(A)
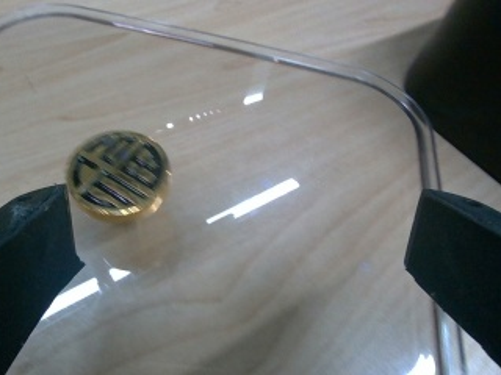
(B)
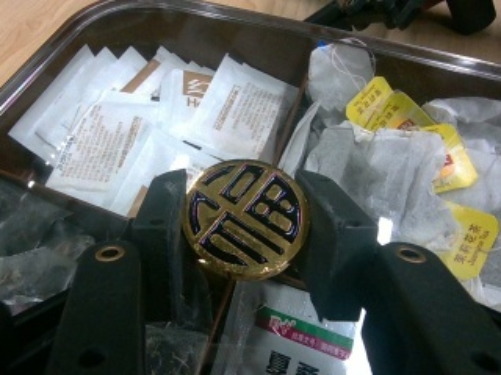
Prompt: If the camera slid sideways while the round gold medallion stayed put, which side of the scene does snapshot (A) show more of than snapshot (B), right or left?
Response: right

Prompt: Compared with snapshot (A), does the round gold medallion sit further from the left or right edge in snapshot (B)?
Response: left

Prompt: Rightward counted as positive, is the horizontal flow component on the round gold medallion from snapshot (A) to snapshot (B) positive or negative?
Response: positive

